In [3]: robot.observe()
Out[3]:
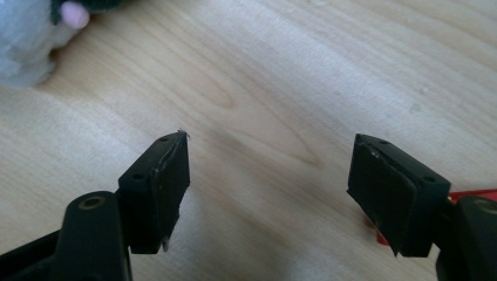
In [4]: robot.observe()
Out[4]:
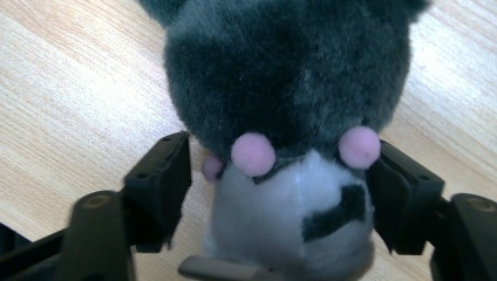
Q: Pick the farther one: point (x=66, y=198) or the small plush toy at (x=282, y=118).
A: point (x=66, y=198)
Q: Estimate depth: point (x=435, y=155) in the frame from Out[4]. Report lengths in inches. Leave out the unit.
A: 4.1
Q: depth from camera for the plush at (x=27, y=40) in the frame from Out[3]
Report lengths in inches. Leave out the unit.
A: 3.6
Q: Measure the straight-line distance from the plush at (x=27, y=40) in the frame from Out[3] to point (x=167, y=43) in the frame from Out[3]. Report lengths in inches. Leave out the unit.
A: 2.0
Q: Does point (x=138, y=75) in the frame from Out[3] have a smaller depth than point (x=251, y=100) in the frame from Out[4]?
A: no
